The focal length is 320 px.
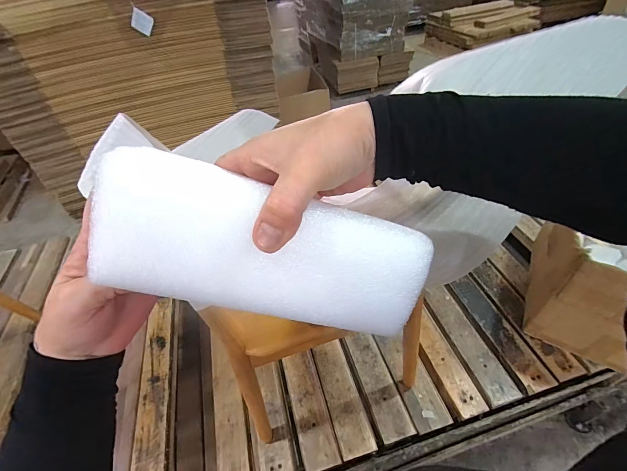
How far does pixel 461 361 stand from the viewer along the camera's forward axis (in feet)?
3.03

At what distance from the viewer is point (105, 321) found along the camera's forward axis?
22.6 cm

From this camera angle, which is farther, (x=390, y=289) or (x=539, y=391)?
(x=539, y=391)

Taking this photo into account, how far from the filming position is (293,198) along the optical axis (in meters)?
0.17

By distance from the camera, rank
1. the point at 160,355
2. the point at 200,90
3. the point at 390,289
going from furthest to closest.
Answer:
the point at 200,90 → the point at 160,355 → the point at 390,289

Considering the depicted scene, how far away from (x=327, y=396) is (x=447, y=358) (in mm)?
363

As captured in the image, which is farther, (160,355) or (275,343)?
(160,355)

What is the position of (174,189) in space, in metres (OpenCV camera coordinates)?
(-0.075, -0.025, 0.172)

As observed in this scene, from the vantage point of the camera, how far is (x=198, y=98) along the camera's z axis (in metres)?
2.18

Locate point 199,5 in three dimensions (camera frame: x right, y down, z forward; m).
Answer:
(-0.667, -1.343, 1.863)

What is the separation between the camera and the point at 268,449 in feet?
2.67

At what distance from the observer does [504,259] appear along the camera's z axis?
1.16 meters

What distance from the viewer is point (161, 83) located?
2049mm

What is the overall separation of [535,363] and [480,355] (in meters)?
0.14

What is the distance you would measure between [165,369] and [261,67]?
196.0 cm

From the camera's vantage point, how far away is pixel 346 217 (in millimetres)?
200

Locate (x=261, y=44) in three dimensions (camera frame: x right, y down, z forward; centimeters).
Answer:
(-33.7, -124.5, 208.0)

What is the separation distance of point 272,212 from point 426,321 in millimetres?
955

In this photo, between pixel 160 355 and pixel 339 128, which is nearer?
pixel 339 128

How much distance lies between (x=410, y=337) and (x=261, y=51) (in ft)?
6.80

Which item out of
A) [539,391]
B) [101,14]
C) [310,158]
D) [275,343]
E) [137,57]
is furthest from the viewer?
[137,57]

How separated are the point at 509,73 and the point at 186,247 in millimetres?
411

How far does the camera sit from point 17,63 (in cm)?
171.4
